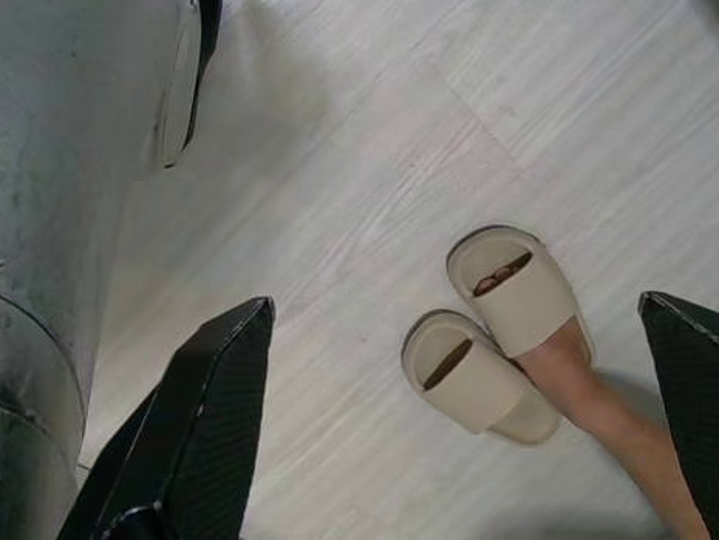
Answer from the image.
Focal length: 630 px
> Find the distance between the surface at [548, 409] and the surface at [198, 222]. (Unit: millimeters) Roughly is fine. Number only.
424
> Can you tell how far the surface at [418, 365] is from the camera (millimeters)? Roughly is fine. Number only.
679
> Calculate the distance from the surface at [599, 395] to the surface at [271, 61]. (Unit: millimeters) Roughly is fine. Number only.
468
